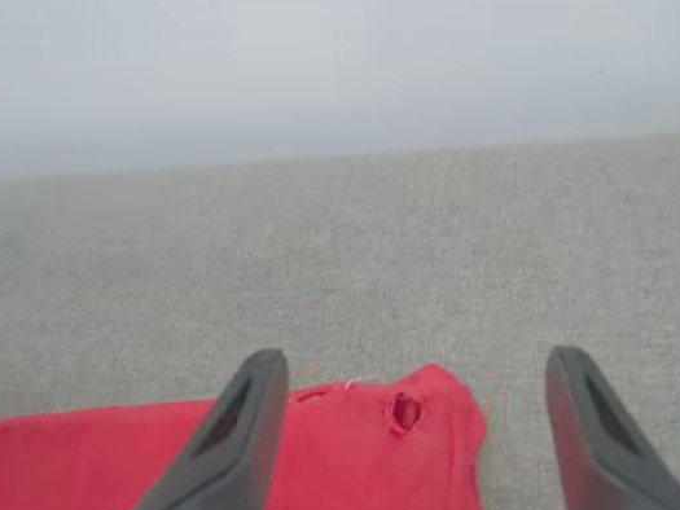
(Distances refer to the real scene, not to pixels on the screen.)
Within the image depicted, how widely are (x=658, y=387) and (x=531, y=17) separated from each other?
0.316 m

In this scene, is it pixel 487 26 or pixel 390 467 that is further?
pixel 487 26

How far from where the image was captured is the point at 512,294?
292 mm

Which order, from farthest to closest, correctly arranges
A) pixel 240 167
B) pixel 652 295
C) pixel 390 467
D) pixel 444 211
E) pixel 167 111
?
pixel 167 111 → pixel 240 167 → pixel 444 211 → pixel 652 295 → pixel 390 467

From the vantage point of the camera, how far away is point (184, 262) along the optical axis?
359mm

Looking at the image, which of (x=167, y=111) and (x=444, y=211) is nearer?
(x=444, y=211)

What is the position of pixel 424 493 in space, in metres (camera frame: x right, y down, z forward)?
(0.029, 0.082, 0.218)

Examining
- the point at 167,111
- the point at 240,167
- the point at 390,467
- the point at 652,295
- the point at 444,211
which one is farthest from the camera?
the point at 167,111

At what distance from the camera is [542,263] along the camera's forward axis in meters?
0.303

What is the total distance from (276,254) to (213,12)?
0.243 metres

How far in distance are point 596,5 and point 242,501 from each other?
46.6 centimetres

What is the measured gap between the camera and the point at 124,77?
0.544m

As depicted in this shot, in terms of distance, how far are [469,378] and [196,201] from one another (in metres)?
0.215

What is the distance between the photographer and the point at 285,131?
1.827 ft

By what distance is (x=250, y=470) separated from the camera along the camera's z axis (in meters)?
0.087

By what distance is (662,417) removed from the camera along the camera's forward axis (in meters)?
0.235

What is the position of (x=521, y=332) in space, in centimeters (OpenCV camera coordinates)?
(8.0, 3.4, 27.6)

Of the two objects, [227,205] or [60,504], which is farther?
[227,205]

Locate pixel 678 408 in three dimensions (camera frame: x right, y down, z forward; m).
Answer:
(0.131, 0.060, 0.236)

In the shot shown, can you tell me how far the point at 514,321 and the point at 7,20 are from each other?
1.538ft

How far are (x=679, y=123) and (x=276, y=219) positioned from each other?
35.2 centimetres

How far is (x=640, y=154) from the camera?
35.9 cm

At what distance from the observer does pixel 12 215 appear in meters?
0.438
